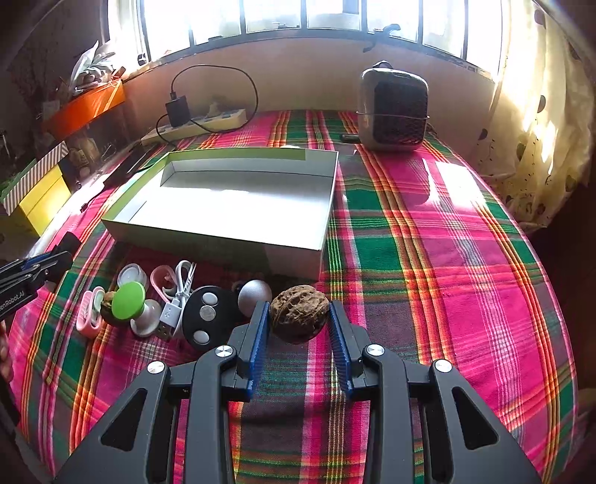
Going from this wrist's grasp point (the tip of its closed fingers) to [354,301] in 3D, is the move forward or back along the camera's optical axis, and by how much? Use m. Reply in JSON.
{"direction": "forward", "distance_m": 0.031}

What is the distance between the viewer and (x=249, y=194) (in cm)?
24.7

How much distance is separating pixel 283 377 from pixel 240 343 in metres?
0.06

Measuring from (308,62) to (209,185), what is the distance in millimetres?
402

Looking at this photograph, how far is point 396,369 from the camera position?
0.06 meters

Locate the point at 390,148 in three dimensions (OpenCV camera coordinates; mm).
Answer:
(148, -159, 312)

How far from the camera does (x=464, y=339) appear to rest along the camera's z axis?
0.423ft

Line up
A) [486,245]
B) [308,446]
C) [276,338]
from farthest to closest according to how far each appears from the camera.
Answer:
1. [486,245]
2. [276,338]
3. [308,446]

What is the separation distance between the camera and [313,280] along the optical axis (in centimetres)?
17.3

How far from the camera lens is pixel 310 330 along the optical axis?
0.342ft

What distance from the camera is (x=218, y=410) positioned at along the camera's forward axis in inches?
1.92

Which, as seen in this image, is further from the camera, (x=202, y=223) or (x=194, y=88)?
(x=194, y=88)

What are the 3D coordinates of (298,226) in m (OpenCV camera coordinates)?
(0.002, -0.022, 0.211)

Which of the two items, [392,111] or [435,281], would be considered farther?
[392,111]

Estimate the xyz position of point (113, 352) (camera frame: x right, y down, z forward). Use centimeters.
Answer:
(-15.1, 8.4, 13.0)

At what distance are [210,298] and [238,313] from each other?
0.071ft

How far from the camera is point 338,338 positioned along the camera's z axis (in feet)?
0.28

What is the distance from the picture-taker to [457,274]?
0.17 meters

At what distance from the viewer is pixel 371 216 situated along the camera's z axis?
0.718ft

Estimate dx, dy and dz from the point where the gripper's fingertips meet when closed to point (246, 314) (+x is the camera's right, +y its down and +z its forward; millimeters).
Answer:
(-34, 6, 16)

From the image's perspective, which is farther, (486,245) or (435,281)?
(486,245)

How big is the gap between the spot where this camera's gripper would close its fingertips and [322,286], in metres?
0.04

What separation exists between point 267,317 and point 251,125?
17.29 inches

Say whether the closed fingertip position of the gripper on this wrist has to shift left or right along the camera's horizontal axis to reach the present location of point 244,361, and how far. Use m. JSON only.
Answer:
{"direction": "left", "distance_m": 0.019}

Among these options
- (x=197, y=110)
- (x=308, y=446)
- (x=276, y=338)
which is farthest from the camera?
(x=197, y=110)

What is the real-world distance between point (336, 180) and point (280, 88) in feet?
1.23

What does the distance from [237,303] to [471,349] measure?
0.18 metres
